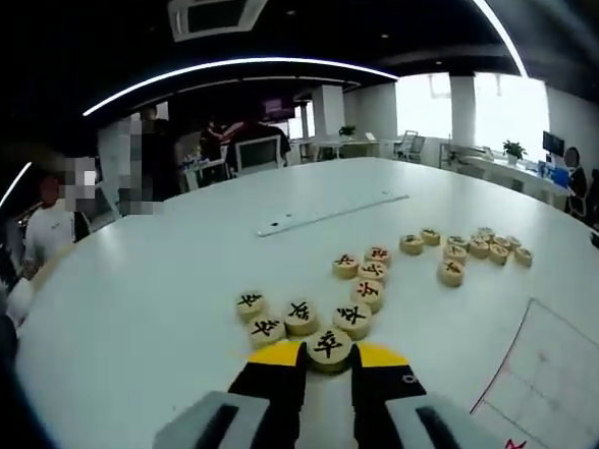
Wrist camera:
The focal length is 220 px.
**Please verify whether the lens is less than 40 cm from the white table @ 164,278. Return JSON.**
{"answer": true}

**Please verify whether the lens is less than 16 cm from the long thin strip @ 332,217. Return JSON.**
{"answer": false}

**Please verify whether the lens is less than 10 cm from pixel 431,243. Return JSON.**
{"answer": false}

**Please verify whether the lens is less than 770 cm from pixel 362,74. Return JSON.**
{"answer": true}

